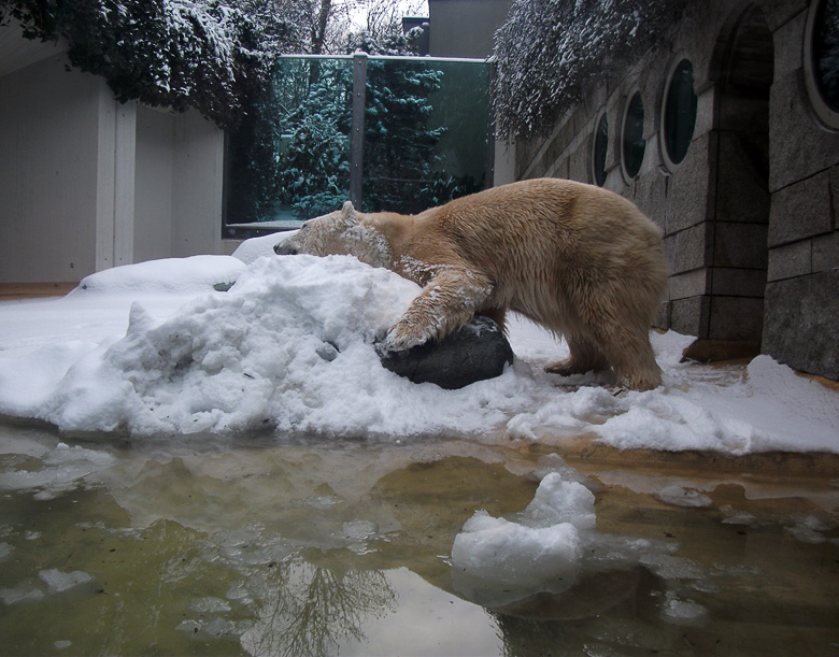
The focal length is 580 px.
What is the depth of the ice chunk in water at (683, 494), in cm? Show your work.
Edges: (658, 491), (711, 502)
Real span ≈ 18.5 cm
Span in pixels = sqrt((711 - 658)^2 + (502 - 491)^2) = 54 px
Distance = focal length * real span / span in pixels = 580 * 18.5 / 54 = 198.7 cm
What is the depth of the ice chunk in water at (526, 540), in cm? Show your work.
Edges: (453, 568), (593, 494)
Real span ≈ 38.2 cm
Span in pixels = sqrt((593 - 453)^2 + (568 - 494)^2) = 158 px
Distance = focal length * real span / span in pixels = 580 * 38.2 / 158 = 140.2 cm
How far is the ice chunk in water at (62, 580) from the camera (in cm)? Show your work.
Edges: (39, 577), (92, 577)
Real span ≈ 11.6 cm
Span in pixels = 92 - 39 = 53 px
Distance = focal length * real span / span in pixels = 580 * 11.6 / 53 = 126.9 cm
